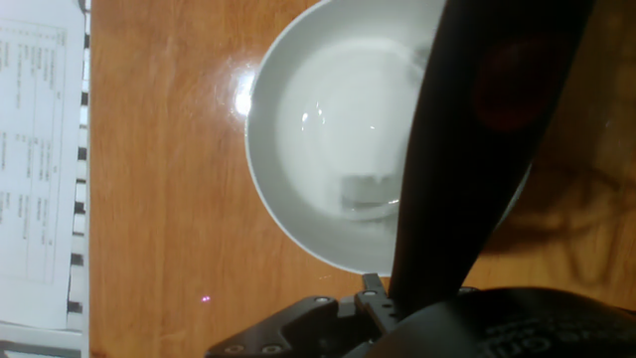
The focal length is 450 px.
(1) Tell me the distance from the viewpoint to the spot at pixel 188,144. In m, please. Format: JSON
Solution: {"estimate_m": 0.368}
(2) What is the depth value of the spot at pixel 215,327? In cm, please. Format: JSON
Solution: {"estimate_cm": 39.9}
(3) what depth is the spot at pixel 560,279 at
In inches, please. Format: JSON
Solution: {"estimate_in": 15.2}
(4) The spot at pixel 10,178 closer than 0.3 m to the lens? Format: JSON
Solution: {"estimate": false}
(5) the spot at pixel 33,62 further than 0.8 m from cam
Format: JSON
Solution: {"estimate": false}
